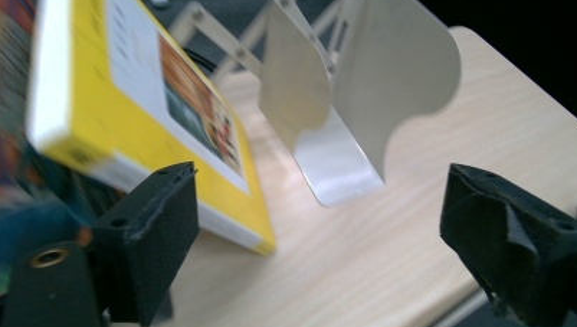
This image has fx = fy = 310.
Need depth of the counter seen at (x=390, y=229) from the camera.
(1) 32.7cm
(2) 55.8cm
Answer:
1
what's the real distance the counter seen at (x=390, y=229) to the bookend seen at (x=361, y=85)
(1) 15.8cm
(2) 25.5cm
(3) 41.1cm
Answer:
1
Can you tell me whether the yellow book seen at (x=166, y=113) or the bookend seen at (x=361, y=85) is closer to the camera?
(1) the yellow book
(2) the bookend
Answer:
1
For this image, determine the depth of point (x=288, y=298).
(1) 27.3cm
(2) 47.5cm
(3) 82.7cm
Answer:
1
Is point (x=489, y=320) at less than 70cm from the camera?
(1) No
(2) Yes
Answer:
2
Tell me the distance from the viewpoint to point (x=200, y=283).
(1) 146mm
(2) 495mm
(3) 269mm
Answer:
3
